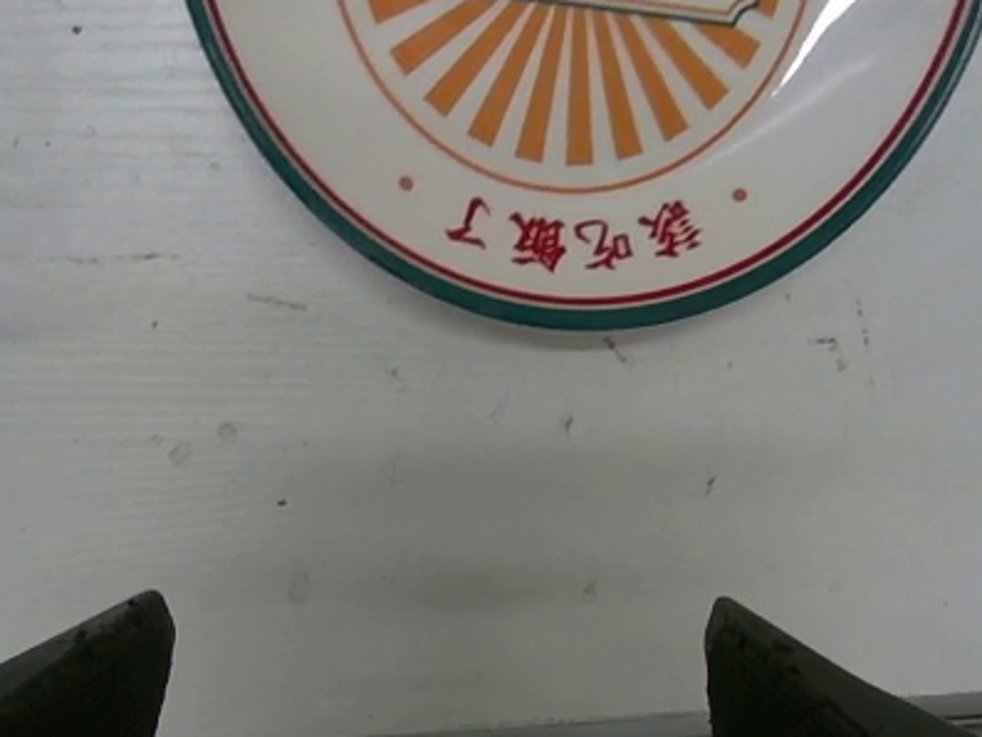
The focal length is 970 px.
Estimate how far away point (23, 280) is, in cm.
25.8
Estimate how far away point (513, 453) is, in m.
0.294
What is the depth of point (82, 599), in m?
0.291
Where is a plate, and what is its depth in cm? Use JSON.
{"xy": [582, 115], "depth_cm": 25.0}
